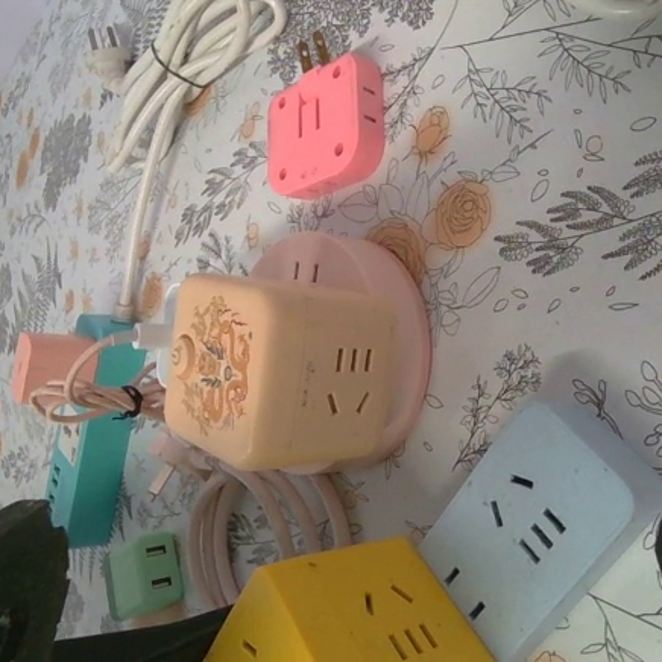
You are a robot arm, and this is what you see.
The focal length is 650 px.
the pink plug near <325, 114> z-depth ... 0.290 metres
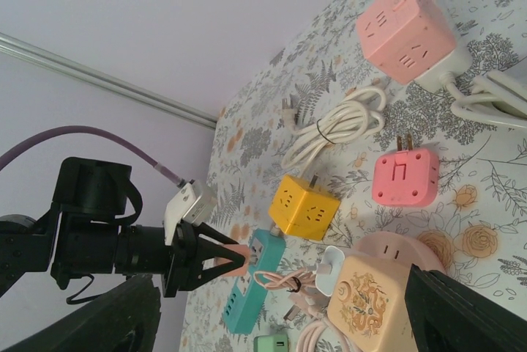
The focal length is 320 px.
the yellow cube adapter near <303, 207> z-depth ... 0.369 metres
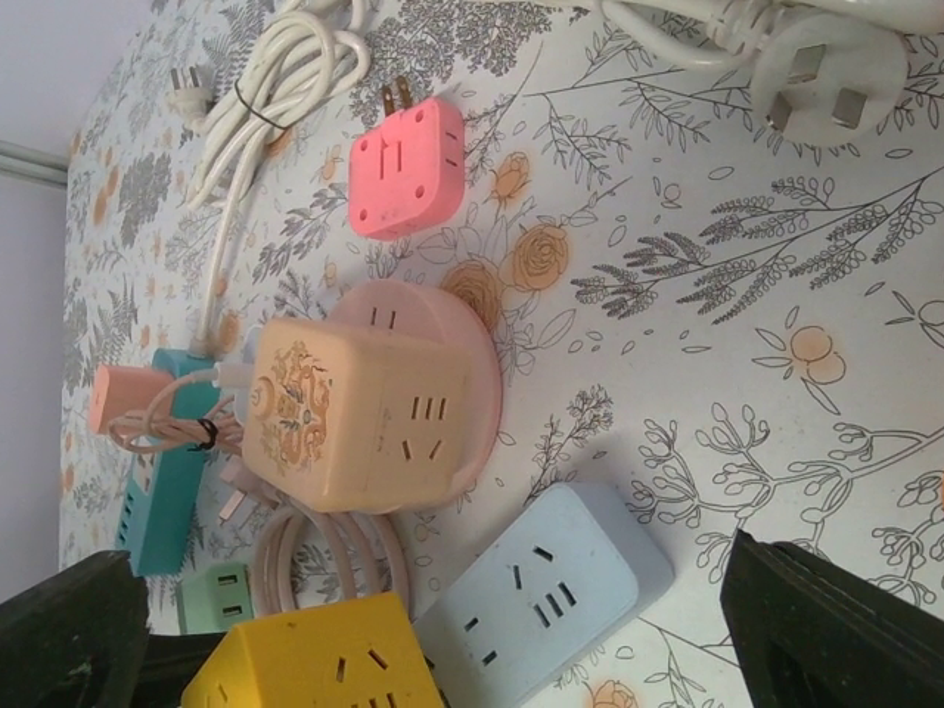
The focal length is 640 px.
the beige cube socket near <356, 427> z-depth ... 0.191 metres
